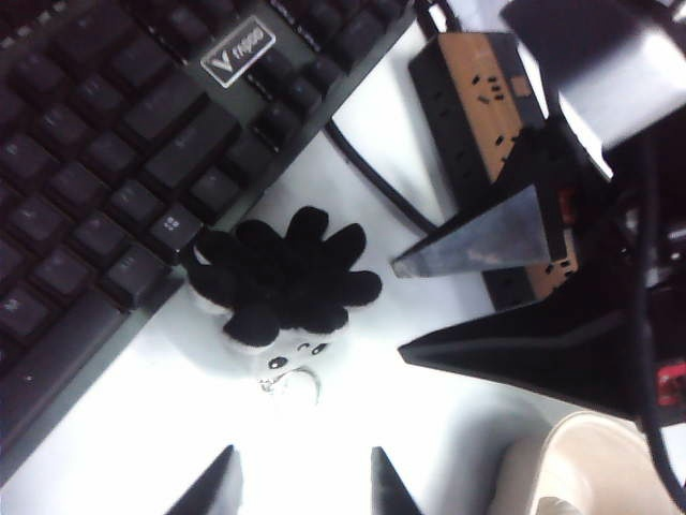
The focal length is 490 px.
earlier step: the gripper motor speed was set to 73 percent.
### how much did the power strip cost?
i can't tell its price from the photo.

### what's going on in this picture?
a small plush toy sits on a white surface between a keyboard and a robot gripper, with a power strip and a pale container nearby.

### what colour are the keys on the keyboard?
the keys are black.

### Checking: how far is the octopus at (x=280, y=281) from my camera right now (cm)? Number only.
20.7

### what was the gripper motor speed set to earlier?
73 percent

